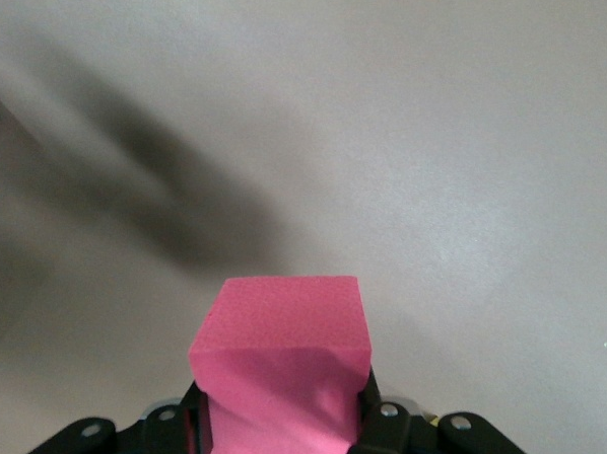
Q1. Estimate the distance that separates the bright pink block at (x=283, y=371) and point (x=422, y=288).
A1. ~194 millimetres

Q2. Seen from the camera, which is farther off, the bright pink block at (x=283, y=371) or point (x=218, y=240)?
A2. point (x=218, y=240)

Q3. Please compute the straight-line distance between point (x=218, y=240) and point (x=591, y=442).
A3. ~339 millimetres

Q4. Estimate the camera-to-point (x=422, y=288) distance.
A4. ~290 millimetres

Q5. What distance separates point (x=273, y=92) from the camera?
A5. ~269 millimetres

